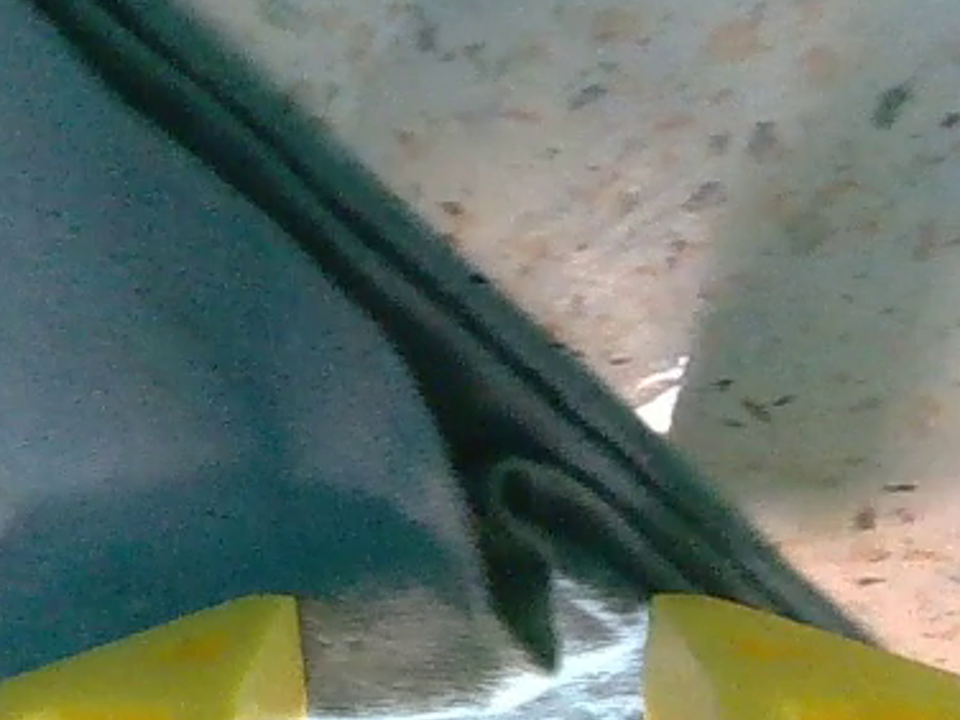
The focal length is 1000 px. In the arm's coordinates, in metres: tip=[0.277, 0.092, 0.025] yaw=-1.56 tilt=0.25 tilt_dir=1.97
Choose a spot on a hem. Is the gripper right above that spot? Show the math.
Hem: at (274, 208)
Going straight down, the gripper lands at: (492, 574)
Gap right in the image ≈ -0.021 m
Gap up in the image ≈ 0.036 m
Image right, in the arm's axes = (cos(yaw), sin(yaw)) = (cos(-1.56), sin(-1.56)) = (0.011, -1.000)
Image up, in the arm's axes = (-sin(yaw), cos(yaw)) = (1.000, 0.011)
Move = gap right × image right + gap up × image up = -0.021 × (0.011, -1.000) + 0.036 × (1.000, 0.011) = (0.036, 0.021) m
New position = tip + move = (0.277, 0.092) + (0.036, 0.021) = (0.313, 0.113) m
Distance to move = √(0.036² + 0.021²) = 0.042 m
Lined up (within 0.02 m)? 0.042 ≥ 0.02, so no
